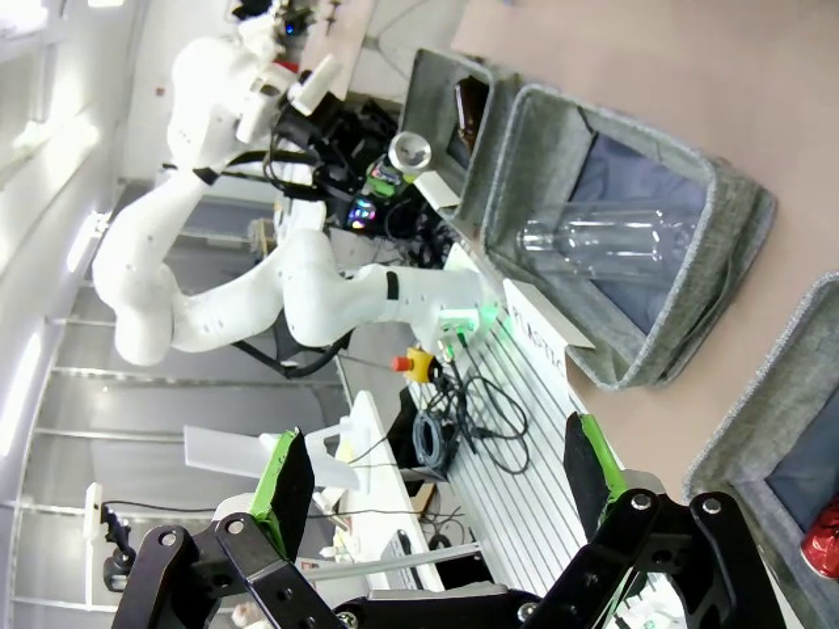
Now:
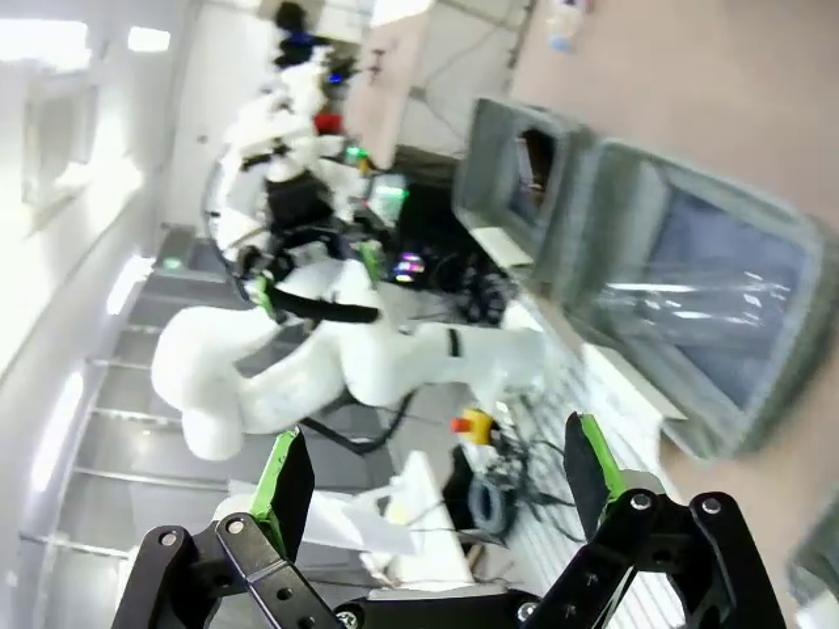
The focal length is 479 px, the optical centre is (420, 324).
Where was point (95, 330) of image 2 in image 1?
[53, 289]
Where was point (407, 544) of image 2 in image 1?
[353, 481]
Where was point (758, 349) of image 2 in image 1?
[668, 284]
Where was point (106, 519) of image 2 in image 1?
[71, 477]
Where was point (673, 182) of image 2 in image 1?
[593, 127]
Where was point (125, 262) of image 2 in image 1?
[82, 219]
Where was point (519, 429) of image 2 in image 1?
[457, 365]
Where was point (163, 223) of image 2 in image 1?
[119, 178]
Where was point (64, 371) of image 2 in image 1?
[25, 331]
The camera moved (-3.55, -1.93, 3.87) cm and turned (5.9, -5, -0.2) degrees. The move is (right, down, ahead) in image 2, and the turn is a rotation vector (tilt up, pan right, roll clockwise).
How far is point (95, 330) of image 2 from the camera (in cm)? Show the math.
Match in image 1: (53, 289)
Lens distortion: too large to triangulate
Depth by eye ≈ 324.8 cm
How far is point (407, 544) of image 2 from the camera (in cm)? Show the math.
Match in image 1: (353, 481)
Lens distortion: too large to triangulate
Depth by eye ≈ 100.5 cm
